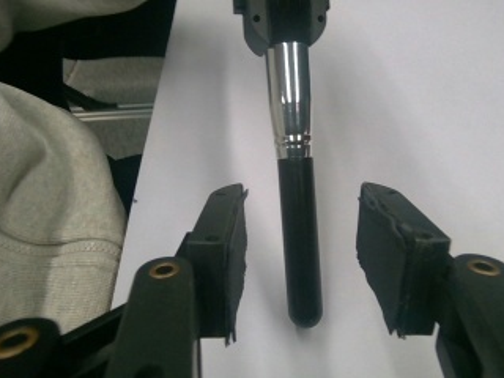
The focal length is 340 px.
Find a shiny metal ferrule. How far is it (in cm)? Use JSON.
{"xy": [287, 57], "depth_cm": 14.9}
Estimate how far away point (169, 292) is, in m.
0.06
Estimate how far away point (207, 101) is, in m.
0.29
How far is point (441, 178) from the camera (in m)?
0.23
